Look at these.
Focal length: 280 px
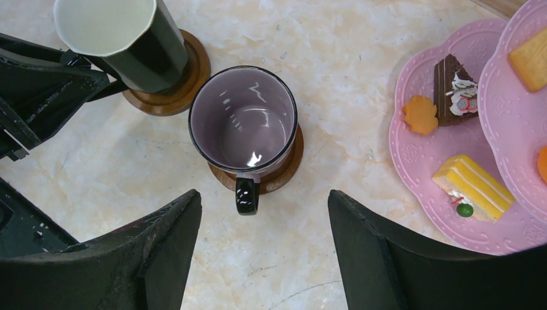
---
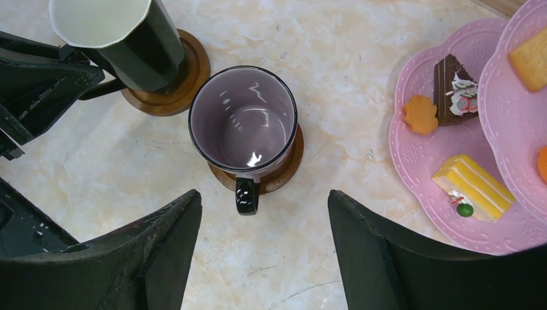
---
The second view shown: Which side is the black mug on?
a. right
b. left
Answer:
b.
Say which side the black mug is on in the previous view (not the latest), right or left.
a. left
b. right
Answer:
a.
